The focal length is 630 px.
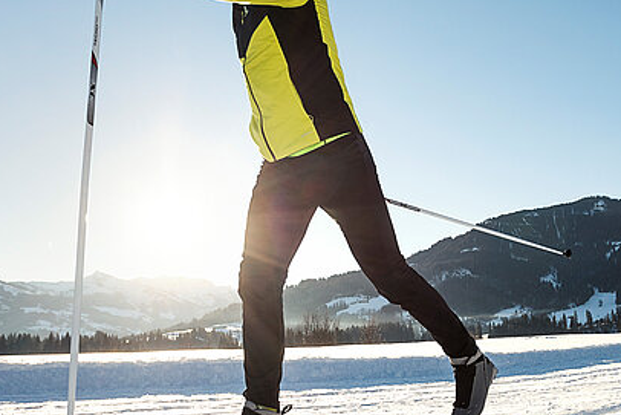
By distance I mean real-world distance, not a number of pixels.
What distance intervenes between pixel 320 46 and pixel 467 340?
1419mm

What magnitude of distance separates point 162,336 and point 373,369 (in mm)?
12912

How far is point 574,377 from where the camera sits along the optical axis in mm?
5430

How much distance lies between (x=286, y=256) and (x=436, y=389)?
2560 mm

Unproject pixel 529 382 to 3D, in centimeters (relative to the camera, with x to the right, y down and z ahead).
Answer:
(201, 159, 544)

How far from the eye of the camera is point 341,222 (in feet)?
8.92

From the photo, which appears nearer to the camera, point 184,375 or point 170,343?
point 184,375

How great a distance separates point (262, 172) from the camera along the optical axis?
9.20ft

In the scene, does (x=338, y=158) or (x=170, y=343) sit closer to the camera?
(x=338, y=158)

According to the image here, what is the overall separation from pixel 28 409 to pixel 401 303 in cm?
276

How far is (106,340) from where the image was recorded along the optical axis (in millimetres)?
15892

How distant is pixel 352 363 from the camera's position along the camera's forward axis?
6533mm

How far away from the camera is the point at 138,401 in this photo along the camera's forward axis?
15.2 feet

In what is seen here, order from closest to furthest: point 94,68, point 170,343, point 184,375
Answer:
point 94,68 → point 184,375 → point 170,343

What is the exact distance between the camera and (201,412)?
3.92 m

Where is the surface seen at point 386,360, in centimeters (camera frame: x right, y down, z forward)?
(83, 161, 653)

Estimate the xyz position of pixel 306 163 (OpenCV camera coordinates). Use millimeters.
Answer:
(7, -179, 2641)

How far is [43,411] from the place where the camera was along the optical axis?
4.19 m

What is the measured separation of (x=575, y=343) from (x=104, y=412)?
652cm

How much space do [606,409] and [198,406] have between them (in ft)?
8.31

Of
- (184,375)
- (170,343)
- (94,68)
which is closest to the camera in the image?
(94,68)

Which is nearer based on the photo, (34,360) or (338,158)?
(338,158)

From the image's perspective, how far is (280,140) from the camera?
8.78 feet
